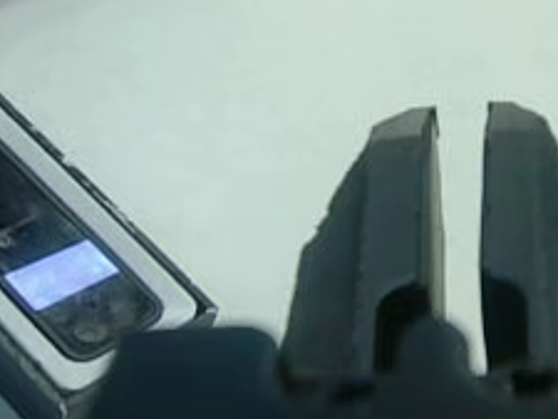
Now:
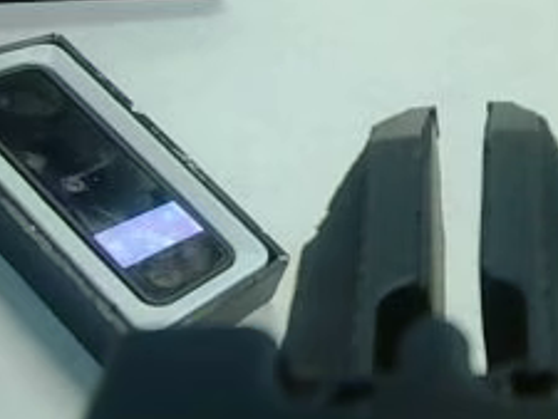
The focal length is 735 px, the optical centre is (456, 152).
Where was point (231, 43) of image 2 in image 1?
[170, 89]
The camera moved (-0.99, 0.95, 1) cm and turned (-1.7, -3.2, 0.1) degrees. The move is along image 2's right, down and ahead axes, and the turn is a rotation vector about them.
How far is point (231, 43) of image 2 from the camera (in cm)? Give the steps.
Match in image 1: (170, 89)
Lens distortion: small
Corrected for the turn = (170, 89) rotated by (1.7, 3.2, -0.1) degrees = (215, 69)
Shift in y = 69 - 43 = 26 px
Pixels from centre = 69 - 152 = -83 px
Depth = (focal length * move down - pixels from centre * move ahead) / shift = (735 * 0.95 - (-83) * 1) / 26 = (698.25 - (-83)) / 26 = 781.25 / 26 = 30.0 cm
